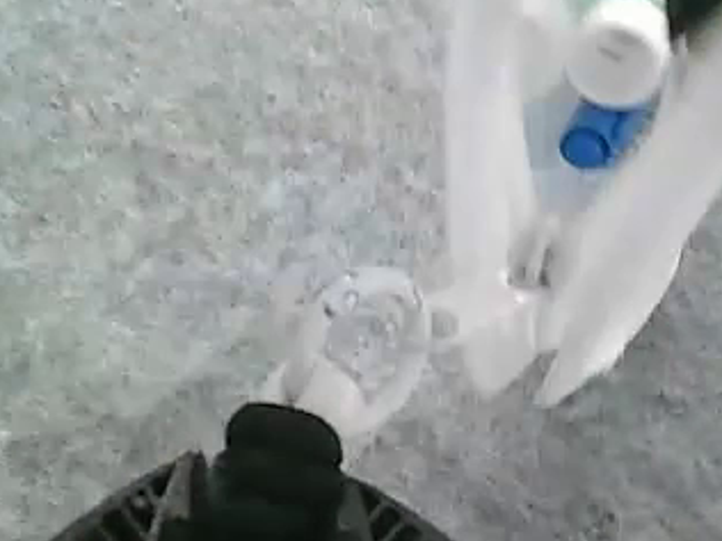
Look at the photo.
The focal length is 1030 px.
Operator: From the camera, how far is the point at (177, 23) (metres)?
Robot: The camera is 0.297 m from the point at (177, 23).
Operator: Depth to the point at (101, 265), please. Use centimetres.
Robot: Its depth is about 24.9 cm.
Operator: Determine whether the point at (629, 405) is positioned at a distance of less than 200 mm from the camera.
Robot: No
